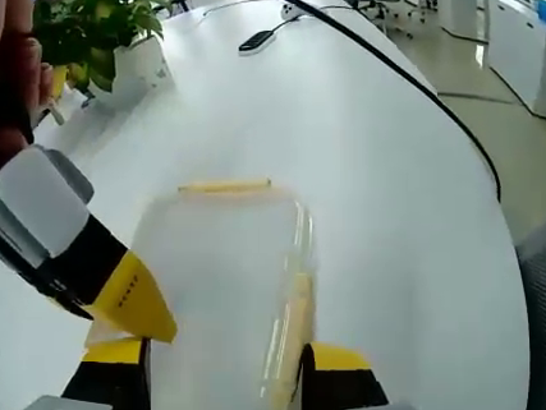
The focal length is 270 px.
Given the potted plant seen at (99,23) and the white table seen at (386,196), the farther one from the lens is the potted plant.
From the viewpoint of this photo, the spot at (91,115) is 54.5 centimeters away.
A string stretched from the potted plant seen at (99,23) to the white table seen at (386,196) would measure 51.8 centimeters.
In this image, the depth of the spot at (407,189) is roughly 22.7 centimeters.
